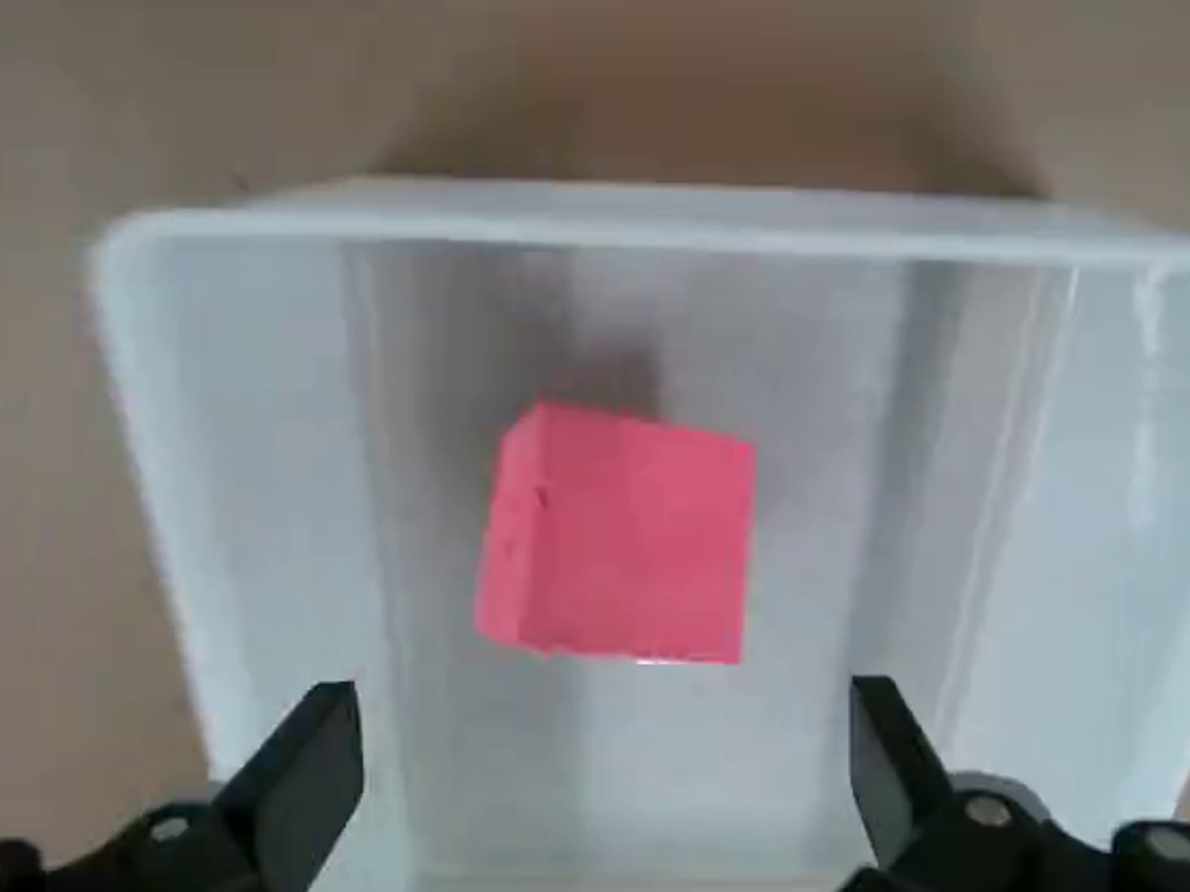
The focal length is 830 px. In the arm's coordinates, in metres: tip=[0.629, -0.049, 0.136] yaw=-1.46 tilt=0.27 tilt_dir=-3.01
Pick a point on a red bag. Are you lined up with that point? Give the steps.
Red bag: at (615, 538)
Spot straight below the gripper: (625, 487)
Offset right in the picture ≈ -0.003 m
Offset up in the picture ≈ -0.011 m
Picture right, in the arm's axes = (cos(yaw), sin(yaw)) = (cos(-1.46), sin(-1.46)) = (0.111, -0.994)
Picture up, in the arm's axes = (-sin(yaw), cos(yaw)) = (0.994, 0.111)
Move = offset right × picture right + offset up × picture up = -0.003 × (0.111, -0.994) + (-0.011) × (0.994, 0.111) = (-0.011, 0.002) m
Target = tip + move = (0.629, -0.049) + (-0.011, 0.002) = (0.618, -0.047) m
Distance to move = √((-0.011)² + 0.002²) = 0.011 m
Lined up (within 0.02 m)? 0.011 < 0.02, so yes
